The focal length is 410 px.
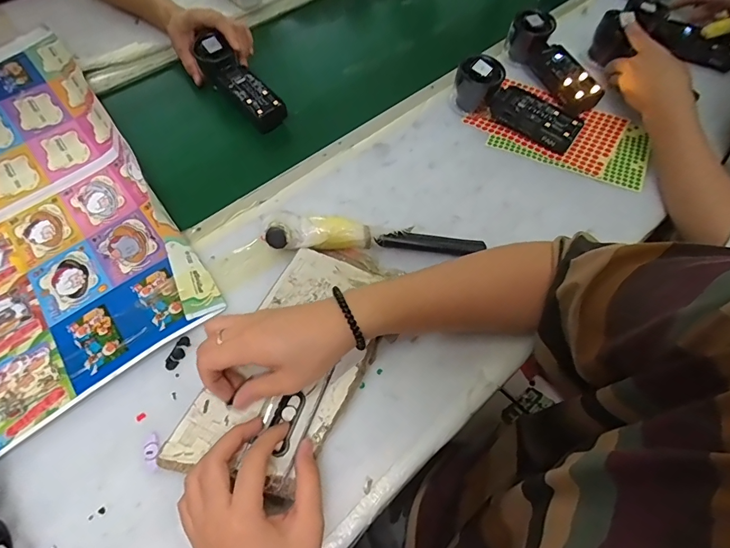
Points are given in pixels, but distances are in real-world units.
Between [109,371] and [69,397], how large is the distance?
0.117 feet

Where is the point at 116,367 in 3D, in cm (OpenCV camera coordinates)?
(-22.3, 8.4, 37.0)

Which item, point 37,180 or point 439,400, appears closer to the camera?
point 439,400

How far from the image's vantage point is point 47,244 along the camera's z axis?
46.7 cm

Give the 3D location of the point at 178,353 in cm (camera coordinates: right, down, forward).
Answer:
(-17.2, 7.4, 38.3)

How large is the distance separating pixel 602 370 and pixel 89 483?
15.86 inches

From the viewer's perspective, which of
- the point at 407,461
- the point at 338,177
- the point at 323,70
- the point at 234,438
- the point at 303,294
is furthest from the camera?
the point at 323,70

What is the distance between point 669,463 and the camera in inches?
8.02

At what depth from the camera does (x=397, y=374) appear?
371mm

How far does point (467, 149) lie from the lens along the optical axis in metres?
0.509

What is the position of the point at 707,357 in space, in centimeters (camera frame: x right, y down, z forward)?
(17.3, 4.2, 20.8)

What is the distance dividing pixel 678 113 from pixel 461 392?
397 millimetres

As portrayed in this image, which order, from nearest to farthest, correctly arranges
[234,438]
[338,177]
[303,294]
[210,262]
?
[234,438] < [303,294] < [210,262] < [338,177]

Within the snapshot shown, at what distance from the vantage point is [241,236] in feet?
1.480

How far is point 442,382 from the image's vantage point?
0.367m

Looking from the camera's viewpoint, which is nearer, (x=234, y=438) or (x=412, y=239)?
(x=234, y=438)

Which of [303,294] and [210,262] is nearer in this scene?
[303,294]

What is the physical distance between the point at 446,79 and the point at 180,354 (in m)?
0.492

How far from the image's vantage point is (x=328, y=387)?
0.347 metres

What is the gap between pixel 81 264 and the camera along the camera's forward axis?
44.5cm

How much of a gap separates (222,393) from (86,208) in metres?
0.322

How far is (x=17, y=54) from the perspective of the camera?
0.632 metres

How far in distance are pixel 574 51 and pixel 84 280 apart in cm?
71.1
